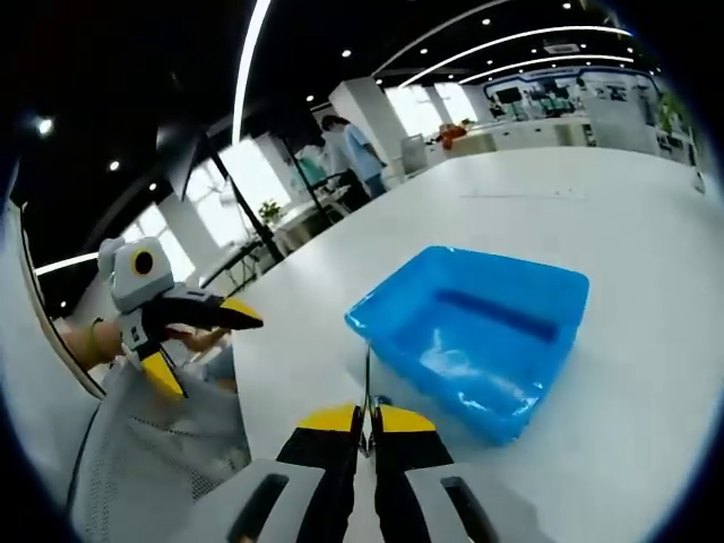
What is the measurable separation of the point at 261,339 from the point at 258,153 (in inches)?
165.11

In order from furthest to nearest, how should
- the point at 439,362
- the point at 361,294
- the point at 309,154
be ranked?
the point at 309,154 → the point at 361,294 → the point at 439,362

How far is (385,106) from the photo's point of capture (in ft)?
9.91

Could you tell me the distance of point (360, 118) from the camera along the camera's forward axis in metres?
2.94

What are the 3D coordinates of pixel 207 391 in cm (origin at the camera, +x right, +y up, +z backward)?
(-20.4, -13.4, -23.9)

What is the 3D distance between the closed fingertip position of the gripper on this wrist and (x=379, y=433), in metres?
0.05

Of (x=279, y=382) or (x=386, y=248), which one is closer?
(x=279, y=382)

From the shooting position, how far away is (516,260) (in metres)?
0.16

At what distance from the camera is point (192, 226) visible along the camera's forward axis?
3097 millimetres

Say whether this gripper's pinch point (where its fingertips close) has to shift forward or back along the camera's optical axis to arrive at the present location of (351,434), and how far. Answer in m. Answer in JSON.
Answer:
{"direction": "back", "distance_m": 0.051}

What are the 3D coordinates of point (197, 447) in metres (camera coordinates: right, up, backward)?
(-0.173, -0.164, -0.159)

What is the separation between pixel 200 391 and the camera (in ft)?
0.76

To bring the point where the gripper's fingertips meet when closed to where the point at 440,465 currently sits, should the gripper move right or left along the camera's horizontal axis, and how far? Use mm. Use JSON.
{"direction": "right", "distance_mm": 18}

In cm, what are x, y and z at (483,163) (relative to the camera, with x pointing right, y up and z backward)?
(41.9, 44.2, -68.6)

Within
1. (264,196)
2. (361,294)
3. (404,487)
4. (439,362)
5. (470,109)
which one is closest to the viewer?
(404,487)

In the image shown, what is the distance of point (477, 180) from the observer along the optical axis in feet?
1.79

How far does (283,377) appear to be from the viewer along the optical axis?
264 mm

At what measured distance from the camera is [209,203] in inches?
124.33

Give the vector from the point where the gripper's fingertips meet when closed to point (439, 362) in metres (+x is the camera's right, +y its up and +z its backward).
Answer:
(0.058, 0.000, -0.059)

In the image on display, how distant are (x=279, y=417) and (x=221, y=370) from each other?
33.22 inches

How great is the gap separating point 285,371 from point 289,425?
0.08m

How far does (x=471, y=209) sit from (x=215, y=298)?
0.44 m

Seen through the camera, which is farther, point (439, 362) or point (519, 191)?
point (519, 191)

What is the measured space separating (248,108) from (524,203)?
384.6 cm

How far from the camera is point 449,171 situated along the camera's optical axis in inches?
30.40

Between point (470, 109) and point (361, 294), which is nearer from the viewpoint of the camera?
point (361, 294)

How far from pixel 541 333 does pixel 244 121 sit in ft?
14.12
